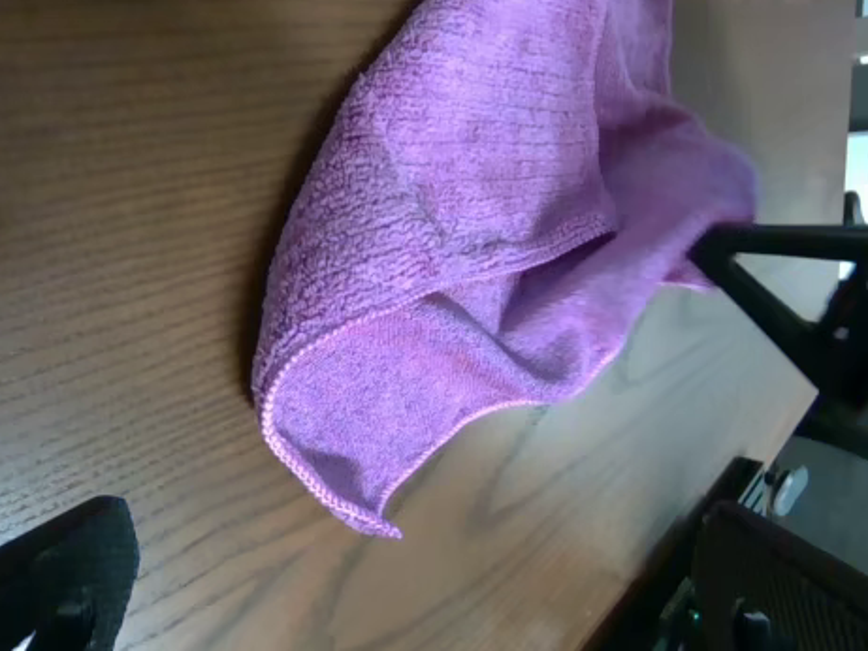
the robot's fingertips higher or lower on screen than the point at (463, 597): higher
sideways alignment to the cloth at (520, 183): 4.7 centimetres right
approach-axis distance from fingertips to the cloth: 18.2 centimetres
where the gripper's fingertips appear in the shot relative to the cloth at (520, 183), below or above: below
